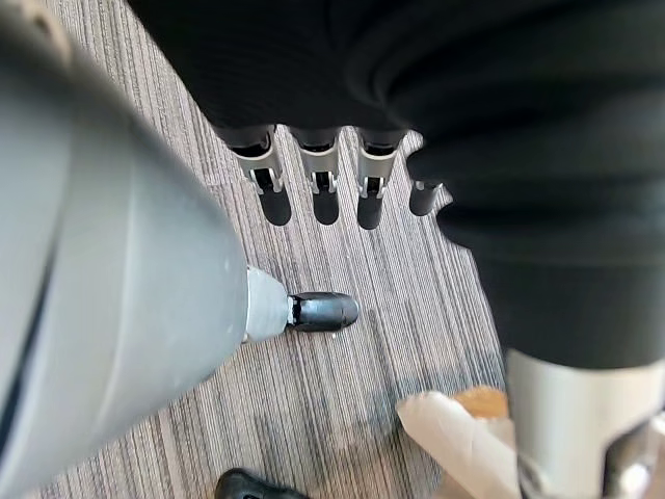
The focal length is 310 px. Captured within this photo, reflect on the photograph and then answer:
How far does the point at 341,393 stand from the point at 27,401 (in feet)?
1.609

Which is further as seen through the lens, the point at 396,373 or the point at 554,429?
the point at 396,373

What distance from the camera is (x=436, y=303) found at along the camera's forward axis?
0.560 m

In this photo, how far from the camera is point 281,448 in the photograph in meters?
0.502

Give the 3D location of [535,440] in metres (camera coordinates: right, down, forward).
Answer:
(0.052, 0.049, 0.085)

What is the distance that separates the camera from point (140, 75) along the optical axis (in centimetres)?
54.0

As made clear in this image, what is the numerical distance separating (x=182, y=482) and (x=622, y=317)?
61.0 centimetres

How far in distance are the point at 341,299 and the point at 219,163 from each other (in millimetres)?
313

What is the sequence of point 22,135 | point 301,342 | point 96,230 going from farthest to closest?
point 301,342 > point 96,230 > point 22,135

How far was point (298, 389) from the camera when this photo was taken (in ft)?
1.687

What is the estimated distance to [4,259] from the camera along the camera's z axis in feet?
0.229

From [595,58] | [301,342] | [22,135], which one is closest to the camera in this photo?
[595,58]

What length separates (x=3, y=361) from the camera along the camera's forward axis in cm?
7.1

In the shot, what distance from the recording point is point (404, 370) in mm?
539

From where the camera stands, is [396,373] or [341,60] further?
[396,373]

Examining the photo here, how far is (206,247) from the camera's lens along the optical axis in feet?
0.492

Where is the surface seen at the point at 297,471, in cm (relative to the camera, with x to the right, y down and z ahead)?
(-7.0, 33.8, 50.2)

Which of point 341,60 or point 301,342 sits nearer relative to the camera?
point 341,60

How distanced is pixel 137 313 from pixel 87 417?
0.032m

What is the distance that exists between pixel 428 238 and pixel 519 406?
0.505m

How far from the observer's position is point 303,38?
58mm

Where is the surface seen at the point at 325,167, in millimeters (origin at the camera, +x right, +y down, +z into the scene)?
(-8, -44, 151)

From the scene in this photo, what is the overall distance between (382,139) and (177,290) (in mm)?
101
